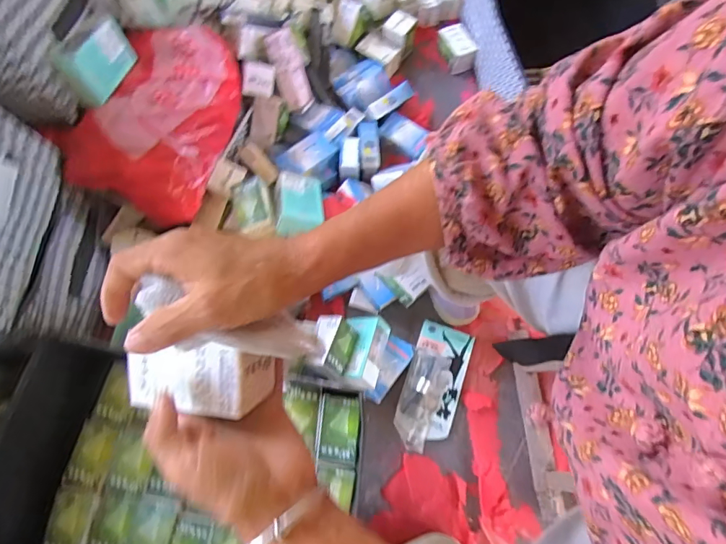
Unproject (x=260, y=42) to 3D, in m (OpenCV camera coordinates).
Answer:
(-0.182, -0.407, 0.773)

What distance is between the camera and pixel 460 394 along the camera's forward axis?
72.6cm

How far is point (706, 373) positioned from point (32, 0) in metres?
0.786

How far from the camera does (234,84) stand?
69.8 cm

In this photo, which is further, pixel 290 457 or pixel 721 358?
pixel 290 457

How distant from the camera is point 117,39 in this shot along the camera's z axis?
0.643m

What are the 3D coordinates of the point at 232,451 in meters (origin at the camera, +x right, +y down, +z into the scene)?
(-0.076, 0.105, 0.254)

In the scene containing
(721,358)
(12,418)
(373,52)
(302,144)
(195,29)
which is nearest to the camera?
(721,358)

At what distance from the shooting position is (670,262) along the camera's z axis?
23.0cm

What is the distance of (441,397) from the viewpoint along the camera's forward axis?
2.356ft

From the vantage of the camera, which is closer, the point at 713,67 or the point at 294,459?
the point at 713,67

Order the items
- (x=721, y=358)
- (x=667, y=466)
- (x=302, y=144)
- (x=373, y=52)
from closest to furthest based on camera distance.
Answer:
(x=721, y=358)
(x=667, y=466)
(x=302, y=144)
(x=373, y=52)

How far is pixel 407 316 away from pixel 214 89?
0.478 m

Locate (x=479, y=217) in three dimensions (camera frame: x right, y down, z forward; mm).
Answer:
(75, -35, 280)

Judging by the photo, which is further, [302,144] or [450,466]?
[302,144]

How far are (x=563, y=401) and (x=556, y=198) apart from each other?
13.2 cm

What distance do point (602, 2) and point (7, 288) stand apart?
3.939 feet

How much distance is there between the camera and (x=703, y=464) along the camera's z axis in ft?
0.557

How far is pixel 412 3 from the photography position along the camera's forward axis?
94.1cm

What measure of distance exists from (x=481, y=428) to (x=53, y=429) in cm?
62.0

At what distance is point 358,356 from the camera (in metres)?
0.679

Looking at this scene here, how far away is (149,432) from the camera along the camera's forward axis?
0.250m

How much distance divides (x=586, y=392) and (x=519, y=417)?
47.6 cm
